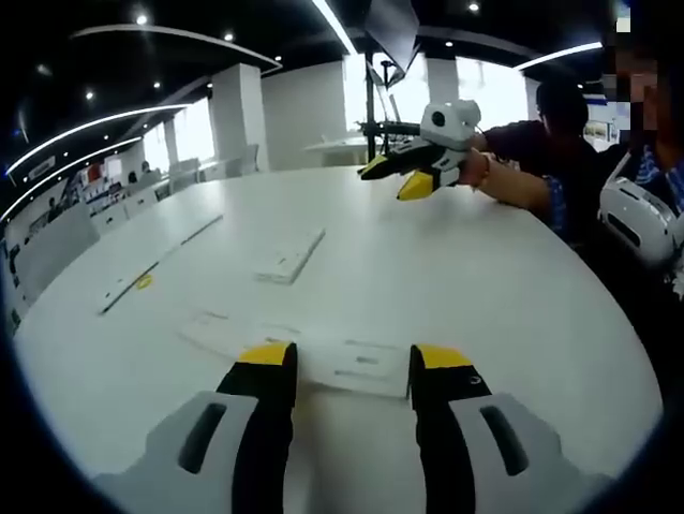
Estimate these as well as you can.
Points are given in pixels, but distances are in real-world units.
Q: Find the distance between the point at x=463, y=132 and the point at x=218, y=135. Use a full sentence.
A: Measured in 3D, the distance from the point at x=463, y=132 to the point at x=218, y=135 is 4.878m.
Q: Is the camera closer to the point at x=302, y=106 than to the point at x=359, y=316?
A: No
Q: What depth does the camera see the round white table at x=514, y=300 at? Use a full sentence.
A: Looking through the camera, the round white table at x=514, y=300 is about 0.148m away.
